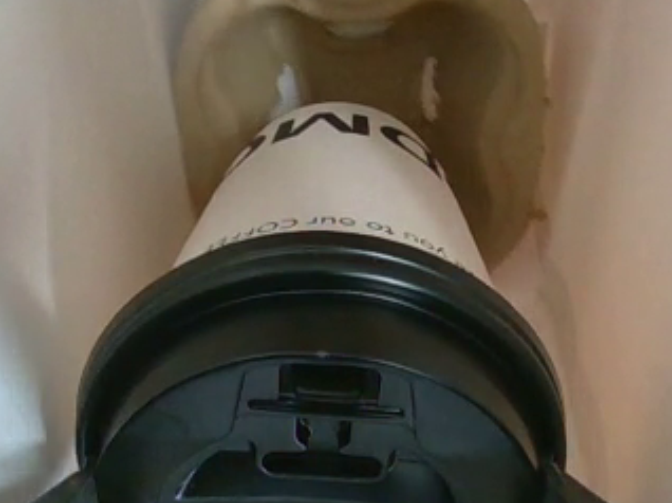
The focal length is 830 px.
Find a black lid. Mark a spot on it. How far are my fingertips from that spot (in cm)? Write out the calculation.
Where the fingertips would meet: at (322, 484), depth ~ 14.9 cm
Black lid: at (320, 417), depth ~ 12.2 cm
Forward = object depth - fingertip depth = 12.2 - 14.9 = -2.7 cm
Right of the fingertips ~ 0.1 cm
Down from the fingertips ~ -1.3 cm
Straight-line distance = sqrt(forward**2 + right**2 + down**2) = sqrt((-2.7)**2 + 0.1**2 + (-1.3)**2) = 3.0 cm
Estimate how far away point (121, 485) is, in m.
0.13
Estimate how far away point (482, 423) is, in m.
0.12
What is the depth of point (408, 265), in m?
0.13
